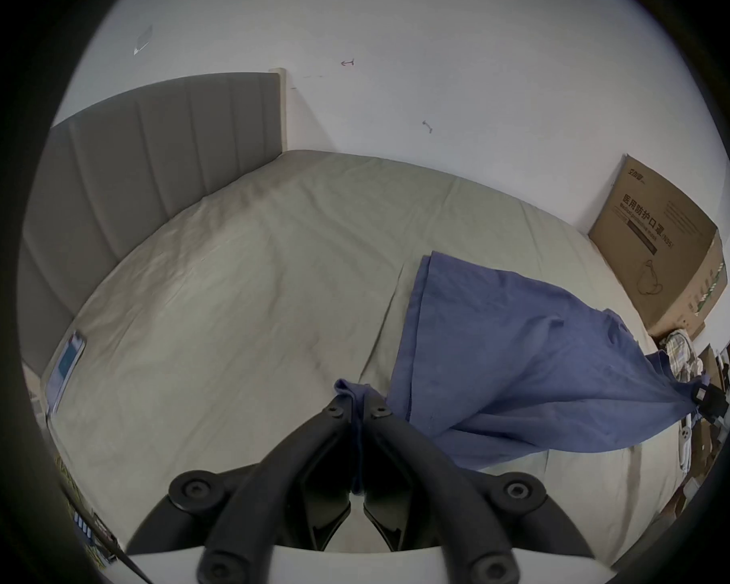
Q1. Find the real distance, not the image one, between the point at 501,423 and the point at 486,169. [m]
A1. Around 0.929 m, point to point.

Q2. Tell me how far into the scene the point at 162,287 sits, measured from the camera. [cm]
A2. Its depth is about 26.7 cm.

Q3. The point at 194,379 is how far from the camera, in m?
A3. 0.191 m.

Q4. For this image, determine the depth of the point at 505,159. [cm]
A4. 70.2 cm from the camera.

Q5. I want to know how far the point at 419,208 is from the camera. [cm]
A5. Maybe 50.7 cm.

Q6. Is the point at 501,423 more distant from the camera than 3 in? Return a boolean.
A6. true

